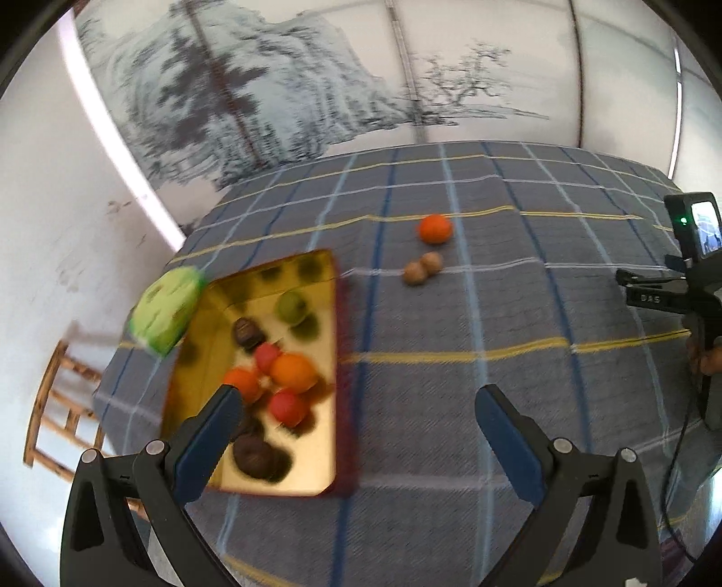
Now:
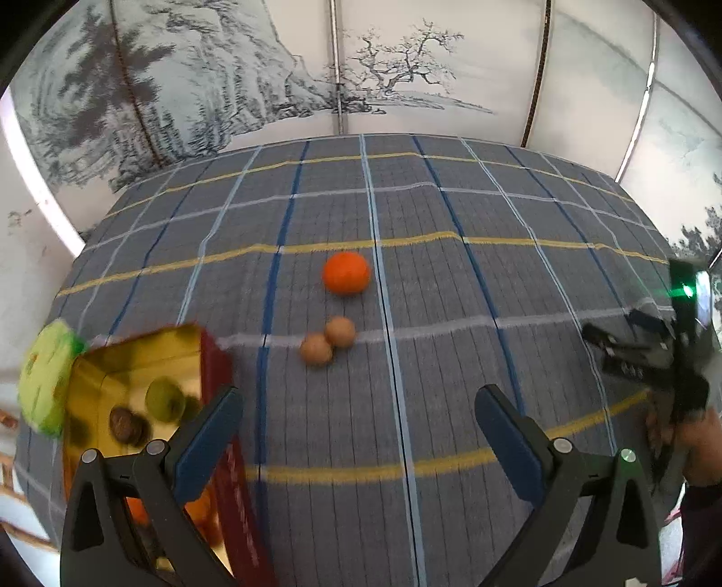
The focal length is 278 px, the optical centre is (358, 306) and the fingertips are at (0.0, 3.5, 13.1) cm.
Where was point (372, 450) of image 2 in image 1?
[453, 341]
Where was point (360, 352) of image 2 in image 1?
[445, 278]
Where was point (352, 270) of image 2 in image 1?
[440, 225]
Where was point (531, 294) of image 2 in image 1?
[574, 248]
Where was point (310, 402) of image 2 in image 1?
[406, 309]
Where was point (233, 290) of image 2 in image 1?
[349, 243]
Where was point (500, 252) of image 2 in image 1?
[550, 221]
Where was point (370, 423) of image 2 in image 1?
[452, 324]
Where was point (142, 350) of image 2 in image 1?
[260, 285]
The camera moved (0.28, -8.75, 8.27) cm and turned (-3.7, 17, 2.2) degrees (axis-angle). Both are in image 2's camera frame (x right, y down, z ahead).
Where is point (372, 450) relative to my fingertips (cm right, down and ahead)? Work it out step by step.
In image 1: (453, 341)
Lens distortion: too large to triangulate
Depth ≈ 17.5 cm
Right of the camera ≈ 1.0 cm
Down from the camera ≈ 10.0 cm
From the fingertips = (right, down, depth) - fingertips = (1.0, 10.0, 17.5) - (0.0, 3.5, 13.1) = (1.0, 6.5, 4.4) cm
Between the fingers? no
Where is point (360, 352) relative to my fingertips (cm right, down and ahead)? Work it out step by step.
In image 1: (445, 278)
Lens distortion: small
With the camera's turn undone = (445, 278) rotated by (3.7, -17, -2.2) degrees = (359, 260)
Parallax in y = 260 - 352 = -92 px
Pixels from centre = 260 - 306 = -46 px
Depth = (focal length × move down - pixels from centre × move ahead) / parallax = (278 × (-8.75) - (-46) × 8.27) / (-92) = (-2432.5 - (-380.42)) / (-92) = -2052.08 / (-92) = 22.3 cm
Right of the camera = (x - centre x) × depth / focal length = (360 - 358) × 22.3 / 278 = 0.2 cm
Down from the camera = (y - centre y) × depth / focal length = (352 - 306) × 22.3 / 278 = 3.7 cm
From the fingertips = (right, down, depth) - fingertips = (0.2, 3.7, 22.3) - (0.0, 3.5, 13.1) = (0.2, 0.2, 9.2) cm
Between the fingers? no
